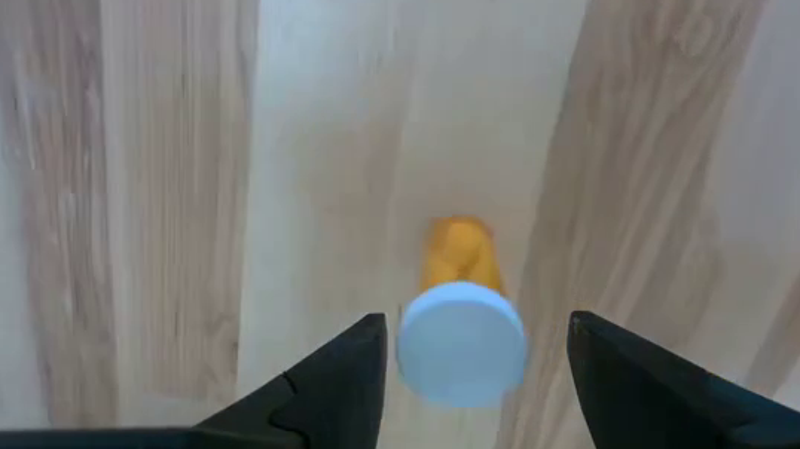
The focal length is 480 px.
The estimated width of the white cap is 1.0 inches.
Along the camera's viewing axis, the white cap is 3.8 inches out.
